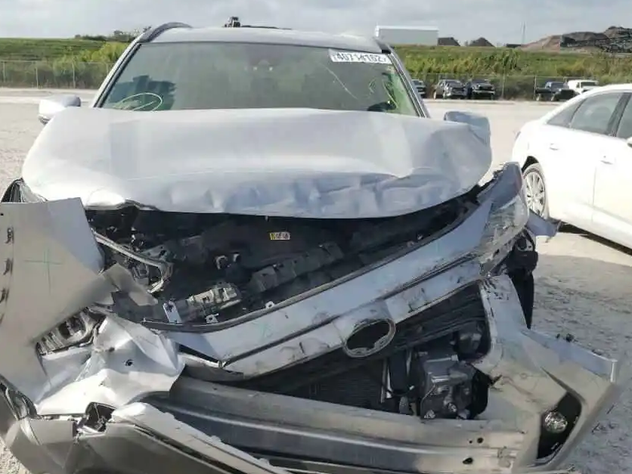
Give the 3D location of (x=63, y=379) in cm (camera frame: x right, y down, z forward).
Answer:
(-81, 46, 227)

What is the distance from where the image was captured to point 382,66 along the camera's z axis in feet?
15.4

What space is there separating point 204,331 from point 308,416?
424 millimetres

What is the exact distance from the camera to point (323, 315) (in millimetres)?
2343

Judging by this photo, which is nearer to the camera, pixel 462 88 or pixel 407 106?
pixel 407 106

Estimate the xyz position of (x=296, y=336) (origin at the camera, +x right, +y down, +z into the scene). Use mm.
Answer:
(-61, 314, 2291)

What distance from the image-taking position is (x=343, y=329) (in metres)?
2.33

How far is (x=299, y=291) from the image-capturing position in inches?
102

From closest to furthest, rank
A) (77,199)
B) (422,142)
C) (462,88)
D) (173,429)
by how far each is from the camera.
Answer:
(173,429), (77,199), (422,142), (462,88)

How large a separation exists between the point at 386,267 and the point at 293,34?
299 cm

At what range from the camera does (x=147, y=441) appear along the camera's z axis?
2003 millimetres

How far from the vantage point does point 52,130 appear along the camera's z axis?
322 centimetres

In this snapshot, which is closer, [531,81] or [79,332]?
[79,332]

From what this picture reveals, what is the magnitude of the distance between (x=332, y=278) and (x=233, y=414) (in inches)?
26.8

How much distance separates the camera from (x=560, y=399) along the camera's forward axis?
2366 millimetres

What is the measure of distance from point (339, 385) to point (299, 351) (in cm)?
31

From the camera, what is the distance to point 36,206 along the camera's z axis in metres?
2.33

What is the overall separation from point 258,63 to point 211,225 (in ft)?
6.52

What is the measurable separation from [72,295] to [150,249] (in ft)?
1.35

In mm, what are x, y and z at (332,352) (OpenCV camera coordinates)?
(53, 382, 2387)

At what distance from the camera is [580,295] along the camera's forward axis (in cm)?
569

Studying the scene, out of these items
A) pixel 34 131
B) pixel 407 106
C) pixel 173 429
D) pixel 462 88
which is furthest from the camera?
pixel 462 88

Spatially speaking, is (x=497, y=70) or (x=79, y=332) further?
(x=497, y=70)
